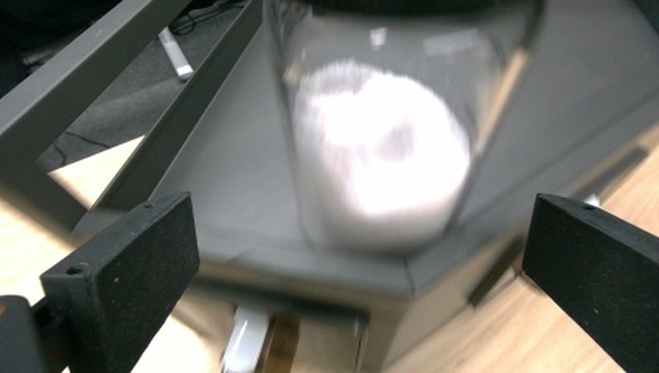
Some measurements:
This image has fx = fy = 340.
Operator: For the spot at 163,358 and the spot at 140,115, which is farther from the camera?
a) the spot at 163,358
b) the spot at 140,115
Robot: b) the spot at 140,115
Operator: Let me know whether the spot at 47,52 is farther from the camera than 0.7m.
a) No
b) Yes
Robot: b) Yes
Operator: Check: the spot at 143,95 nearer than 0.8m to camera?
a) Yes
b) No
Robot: b) No
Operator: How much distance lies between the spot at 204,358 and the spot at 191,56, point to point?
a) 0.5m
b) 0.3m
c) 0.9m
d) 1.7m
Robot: d) 1.7m
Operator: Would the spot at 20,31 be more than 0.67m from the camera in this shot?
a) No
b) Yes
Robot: b) Yes
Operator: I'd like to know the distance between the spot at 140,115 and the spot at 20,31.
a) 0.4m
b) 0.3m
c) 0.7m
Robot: c) 0.7m
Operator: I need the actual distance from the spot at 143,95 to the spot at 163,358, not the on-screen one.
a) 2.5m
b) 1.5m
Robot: b) 1.5m
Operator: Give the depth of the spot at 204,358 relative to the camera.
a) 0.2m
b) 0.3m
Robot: a) 0.2m
